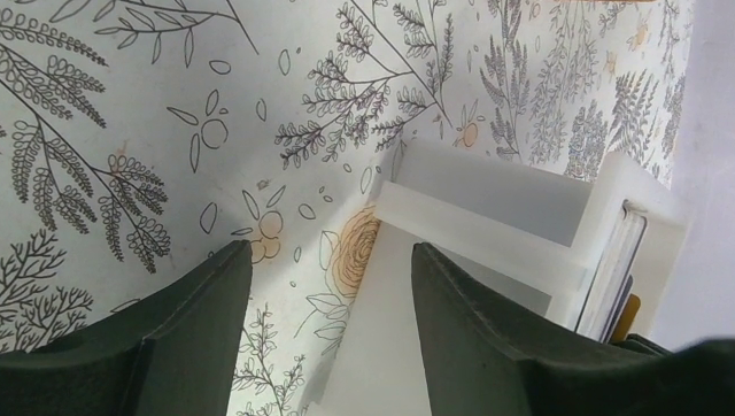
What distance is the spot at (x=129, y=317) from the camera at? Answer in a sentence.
The spot at (x=129, y=317) sits 8.6 cm from the camera.
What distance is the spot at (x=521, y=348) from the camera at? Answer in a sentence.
The spot at (x=521, y=348) sits 7.4 cm from the camera.
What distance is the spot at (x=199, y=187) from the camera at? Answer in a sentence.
The spot at (x=199, y=187) sits 13.2 cm from the camera.
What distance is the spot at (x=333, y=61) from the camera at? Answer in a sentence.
The spot at (x=333, y=61) sits 15.2 cm from the camera.
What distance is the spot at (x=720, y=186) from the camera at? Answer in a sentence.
The spot at (x=720, y=186) sits 50.7 cm from the camera.
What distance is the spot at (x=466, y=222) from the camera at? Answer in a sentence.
The spot at (x=466, y=222) sits 15.3 cm from the camera.
